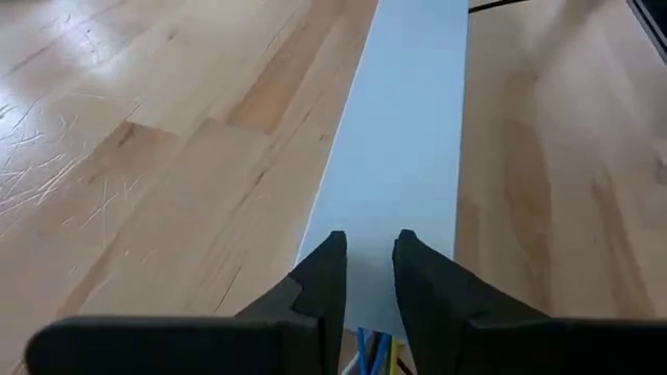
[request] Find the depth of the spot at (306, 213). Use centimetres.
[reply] 18.4
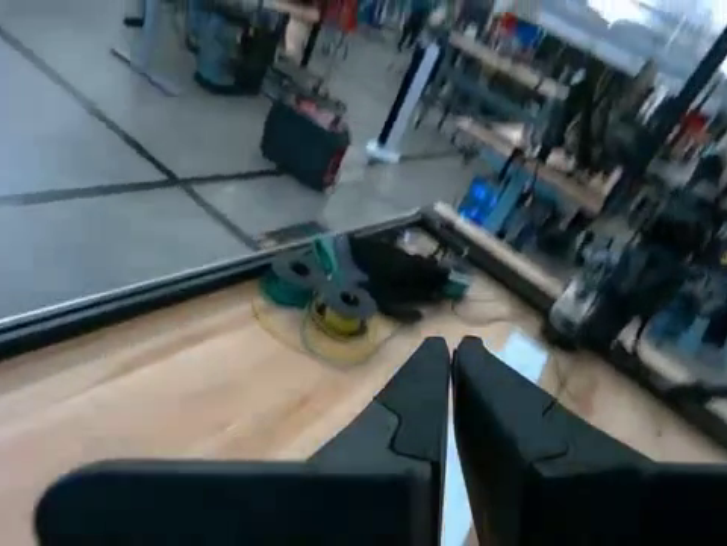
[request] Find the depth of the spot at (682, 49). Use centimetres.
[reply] 317.9
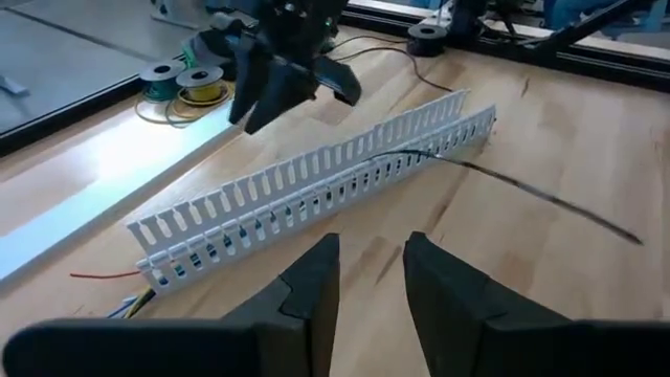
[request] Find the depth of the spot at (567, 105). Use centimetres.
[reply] 47.9
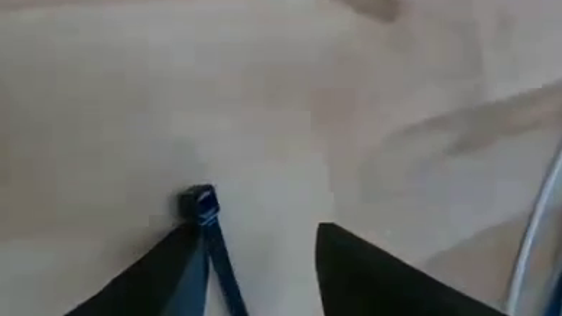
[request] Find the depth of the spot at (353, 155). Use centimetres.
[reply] 12.5
